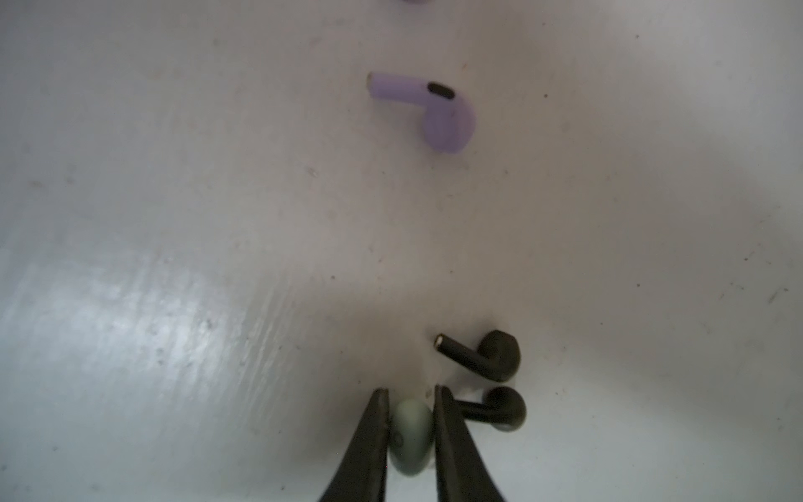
Left or right: where is the black earbud at pixel 494,411 relative to the jaws? -> Right.
Quick sanity check: is the pale mint earbud at pixel 410,436 closer than 0.9 inches to the end effector tips? True or false? -> True.
How far vertically does the black earbud at pixel 494,411 sit from the gripper's forward line, in the gripper's own frame? -> Down by 0.5 inches.
How much more must the gripper move forward for its fingers to be level with the black earbud at pixel 494,411? -> 0.2 inches.
